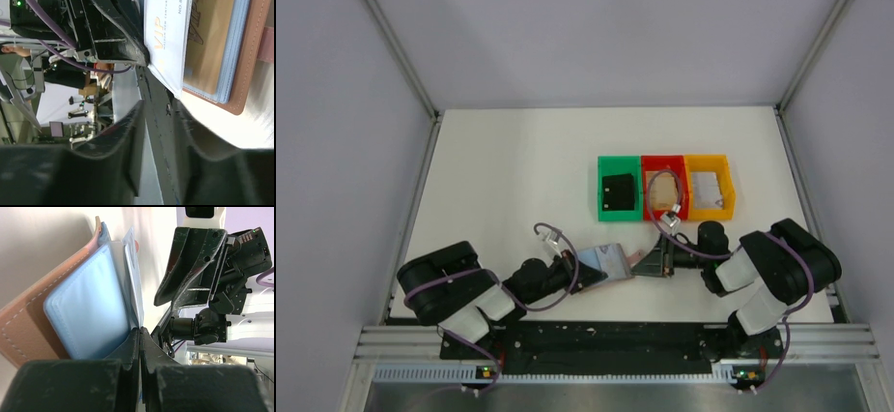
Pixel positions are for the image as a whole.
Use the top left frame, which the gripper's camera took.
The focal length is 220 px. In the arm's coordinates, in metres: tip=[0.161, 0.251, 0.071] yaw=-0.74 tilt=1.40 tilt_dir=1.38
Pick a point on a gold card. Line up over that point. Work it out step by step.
Gold card: pixel (210, 33)
Where the gripper would land: (211, 104)
Offset right in the picture: about 0.013 m
Offset up in the picture: about 0.050 m
Picture right, in the arm's axes = (cos(yaw), sin(yaw)) = (cos(-0.74), sin(-0.74)) = (0.738, -0.674)
Picture up, in the arm's axes = (-sin(yaw), cos(yaw)) = (0.674, 0.738)
Move = offset right * picture right + offset up * picture up = 0.013 * (0.738, -0.674) + 0.050 * (0.674, 0.738) = (0.043, 0.028) m
New position = tip + move = (0.161, 0.251) + (0.043, 0.028) = (0.204, 0.279) m
Length of the move = sqrt(0.043^2 + 0.028^2) = 0.051 m
Already lined up (within 0.02 m)? 0.051 >= 0.02, so no
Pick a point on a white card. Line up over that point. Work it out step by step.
White card: pixel (168, 22)
Where the gripper would land: (211, 104)
Offset right in the picture: about 0.001 m
Offset up in the picture: about 0.059 m
Picture right, in the arm's axes = (cos(yaw), sin(yaw)) = (cos(-0.74), sin(-0.74)) = (0.738, -0.674)
Picture up, in the arm's axes = (-sin(yaw), cos(yaw)) = (0.674, 0.738)
Move = offset right * picture right + offset up * picture up = 0.001 * (0.738, -0.674) + 0.059 * (0.674, 0.738) = (0.041, 0.043) m
New position = tip + move = (0.161, 0.251) + (0.041, 0.043) = (0.202, 0.294) m
Length of the move = sqrt(0.041^2 + 0.043^2) = 0.059 m
Already lined up (within 0.02 m)? 0.059 >= 0.02, so no
